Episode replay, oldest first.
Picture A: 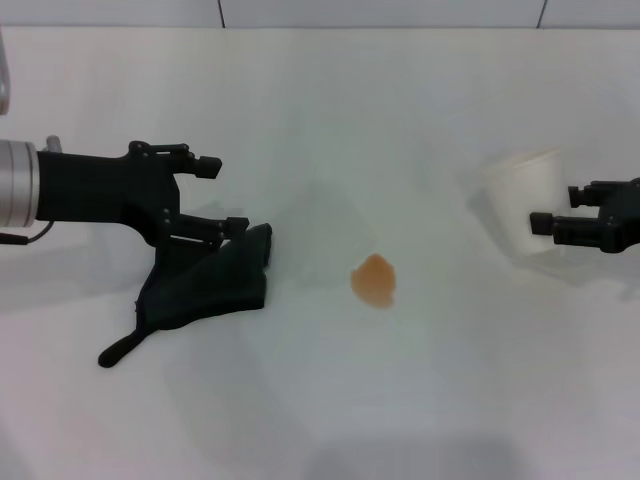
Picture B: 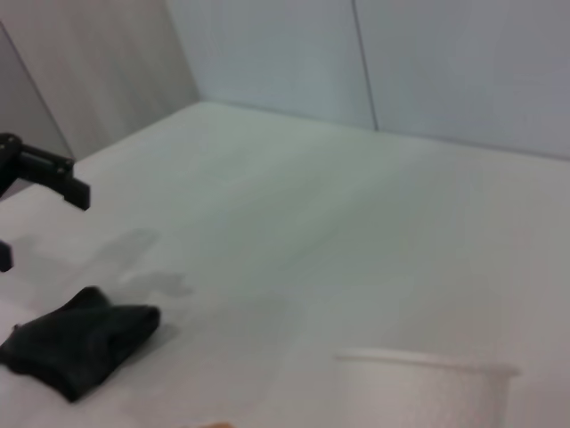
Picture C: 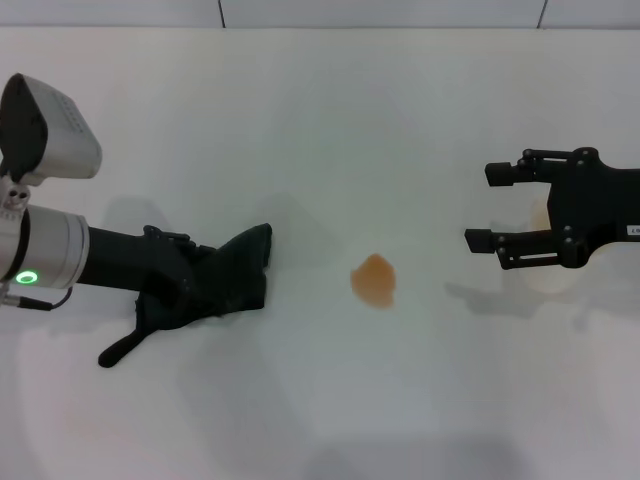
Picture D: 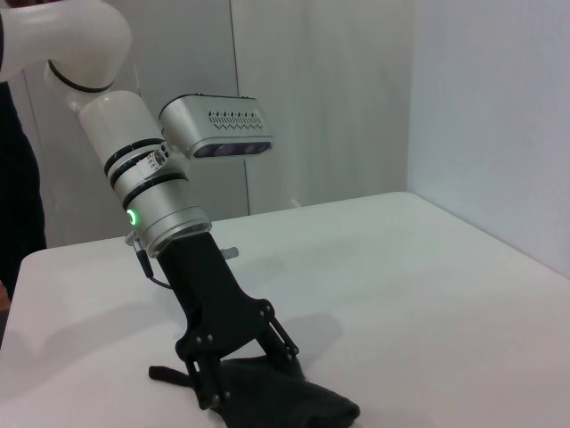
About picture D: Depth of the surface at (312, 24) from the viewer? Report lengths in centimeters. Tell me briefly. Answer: 136.5 cm from the camera.
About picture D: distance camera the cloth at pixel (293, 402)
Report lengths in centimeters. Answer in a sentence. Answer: It's 39.3 cm away.
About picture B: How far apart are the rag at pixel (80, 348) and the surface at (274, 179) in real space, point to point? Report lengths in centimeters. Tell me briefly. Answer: Roughly 27.0 cm.
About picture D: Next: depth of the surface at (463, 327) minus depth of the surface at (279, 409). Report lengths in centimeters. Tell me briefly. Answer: Looks like 13.6 cm.
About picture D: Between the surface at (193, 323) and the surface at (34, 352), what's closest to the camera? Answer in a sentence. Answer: Pretty sure it's the surface at (193, 323).
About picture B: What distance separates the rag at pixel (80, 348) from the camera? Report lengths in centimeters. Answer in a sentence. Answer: It's 37.6 cm away.
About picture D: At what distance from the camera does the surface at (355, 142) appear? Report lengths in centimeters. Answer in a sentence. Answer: The depth is 127.2 cm.
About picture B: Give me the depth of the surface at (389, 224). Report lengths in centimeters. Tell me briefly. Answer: Close to 45.0 cm.
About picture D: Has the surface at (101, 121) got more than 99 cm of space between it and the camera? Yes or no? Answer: No.
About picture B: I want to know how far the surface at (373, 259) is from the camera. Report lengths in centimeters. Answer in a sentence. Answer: The camera is 41.7 cm from the surface at (373, 259).
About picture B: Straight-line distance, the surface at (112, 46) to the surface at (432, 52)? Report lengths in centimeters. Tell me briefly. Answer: Roughly 86.0 cm in a straight line.
